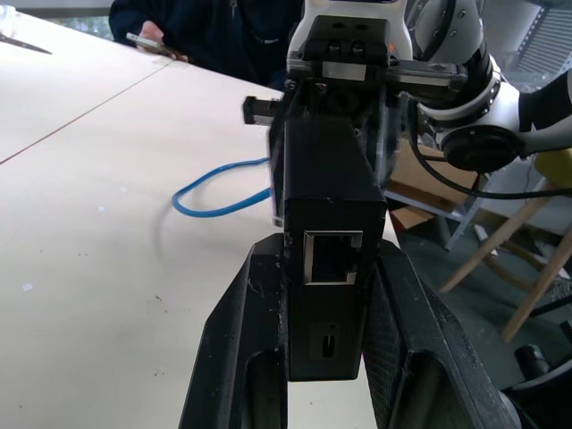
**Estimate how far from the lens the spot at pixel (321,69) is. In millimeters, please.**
About 141 millimeters.

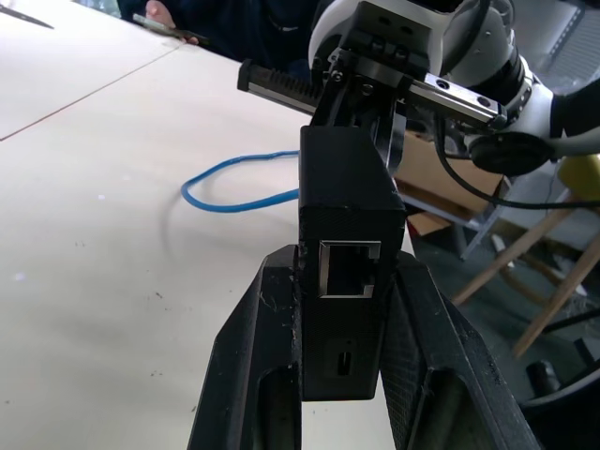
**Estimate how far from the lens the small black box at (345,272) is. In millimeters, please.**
About 78 millimeters.

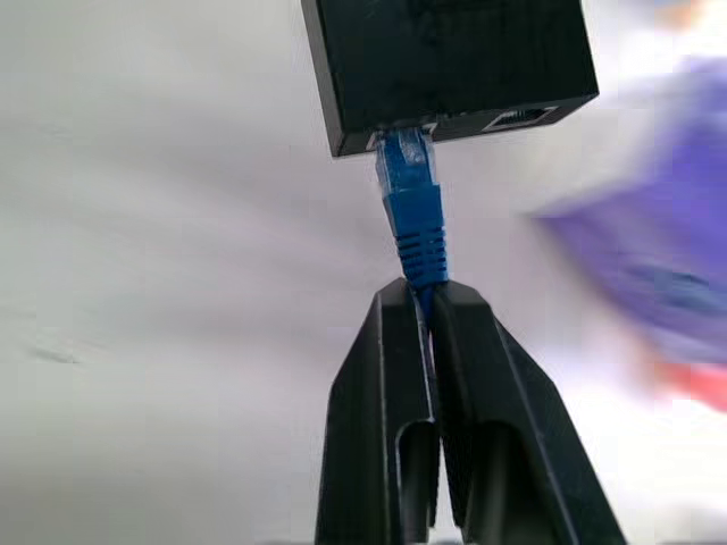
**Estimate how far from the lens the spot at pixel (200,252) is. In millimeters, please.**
About 128 millimeters.

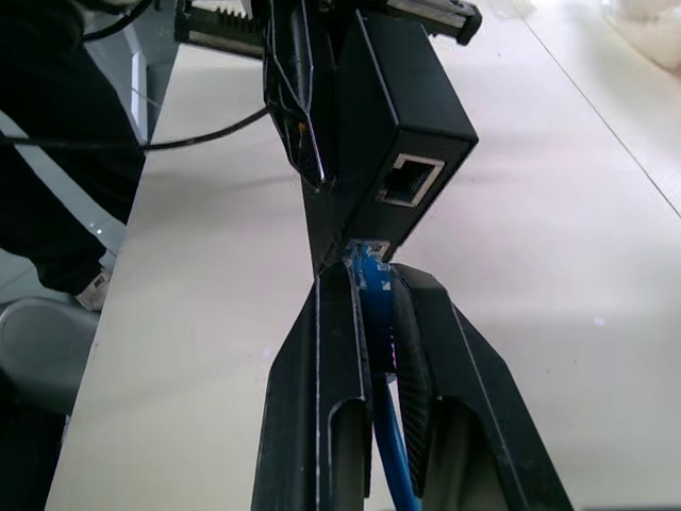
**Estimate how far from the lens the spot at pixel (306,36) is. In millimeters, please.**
About 106 millimeters.

